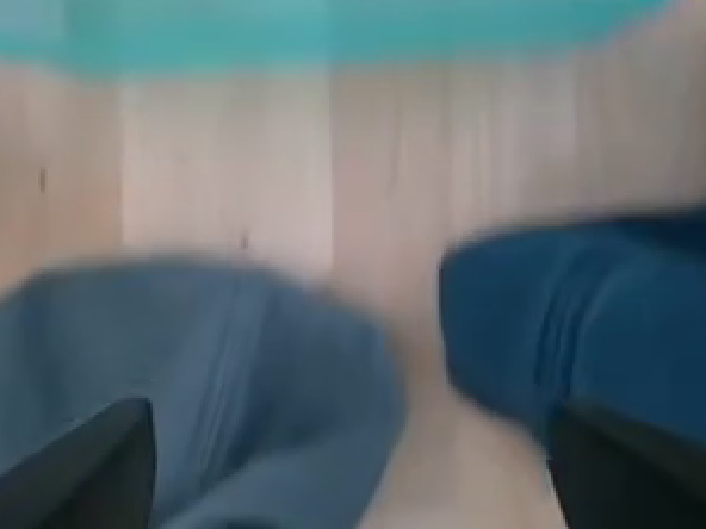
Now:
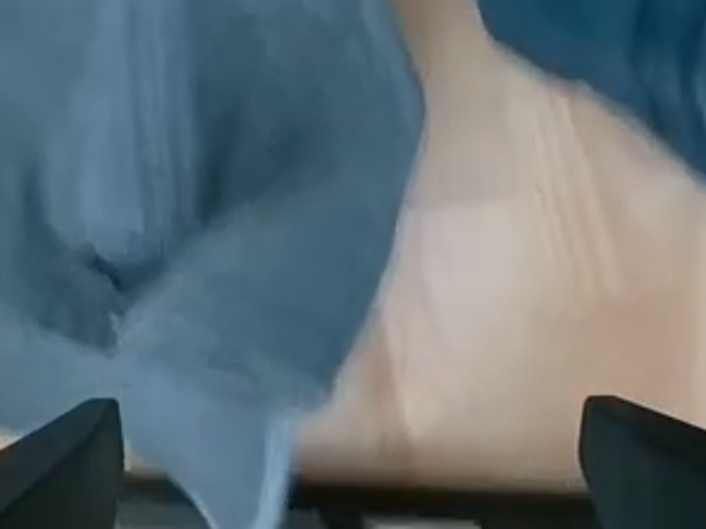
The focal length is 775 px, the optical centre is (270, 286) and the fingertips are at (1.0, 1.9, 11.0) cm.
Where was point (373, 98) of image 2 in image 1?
[368, 409]
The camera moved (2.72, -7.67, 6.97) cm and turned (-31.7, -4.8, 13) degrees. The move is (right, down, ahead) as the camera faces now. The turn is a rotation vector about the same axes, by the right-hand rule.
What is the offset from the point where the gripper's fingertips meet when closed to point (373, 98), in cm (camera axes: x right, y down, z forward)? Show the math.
Match in image 1: (368, 409)
Lens distortion: small
Corrected for the turn = (368, 409) rotated by (31.7, 4.8, -13) degrees = (421, -73)
Shift in y = -73 - 98 = -171 px
Pixels from centre = -73 - 286 = -359 px
Depth = (focal length * move down - pixels from centre * move ahead) / shift = (775 * (-7.67) - (-359) * 6.97) / (-171) = (-5944.25 - (-2502.23)) / (-171) = -3442.02 / (-171) = 20.1 cm
Right of the camera = (x - centre x) * depth / focal length = (373 - 270) * 20.1 / 775 = 2.7 cm
Down from the camera = (y - centre y) * depth / focal length = (98 - 286) * 20.1 / 775 = -4.9 cm
Offset = (right, down, depth) - fingertips = (2.7, -4.9, 20.1) - (1.0, 1.9, 11.0) = (1.7, -6.8, 9.1) cm
Between the fingers? no
